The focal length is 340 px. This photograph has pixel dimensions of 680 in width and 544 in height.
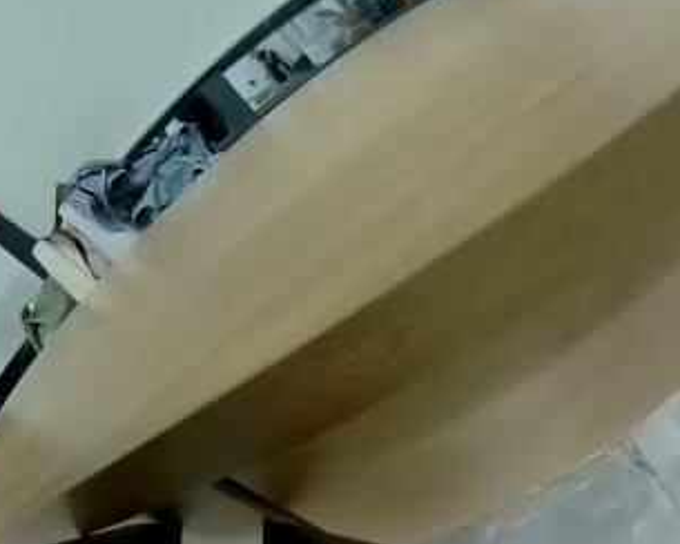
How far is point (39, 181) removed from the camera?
2.584ft

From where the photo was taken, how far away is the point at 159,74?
0.775 metres

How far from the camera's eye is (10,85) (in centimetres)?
62.9

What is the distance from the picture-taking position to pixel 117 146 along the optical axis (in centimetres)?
82.6

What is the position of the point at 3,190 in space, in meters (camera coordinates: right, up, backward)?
(-1.035, 0.346, -0.750)

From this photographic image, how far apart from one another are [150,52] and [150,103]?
136 millimetres

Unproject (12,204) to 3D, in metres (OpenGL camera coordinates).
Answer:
(-1.028, 0.301, -0.781)

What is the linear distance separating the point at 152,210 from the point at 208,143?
1.124 feet

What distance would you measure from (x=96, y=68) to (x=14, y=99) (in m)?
0.273

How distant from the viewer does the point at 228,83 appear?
850 mm

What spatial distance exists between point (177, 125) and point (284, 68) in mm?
377

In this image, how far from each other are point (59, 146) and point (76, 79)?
206 mm

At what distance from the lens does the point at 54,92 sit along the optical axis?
0.694 m

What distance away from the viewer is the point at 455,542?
34.1 cm

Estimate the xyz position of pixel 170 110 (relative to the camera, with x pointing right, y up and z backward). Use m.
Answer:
(-0.426, 0.468, -0.834)

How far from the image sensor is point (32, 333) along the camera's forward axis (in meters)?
0.716

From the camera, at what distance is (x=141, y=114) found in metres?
0.810
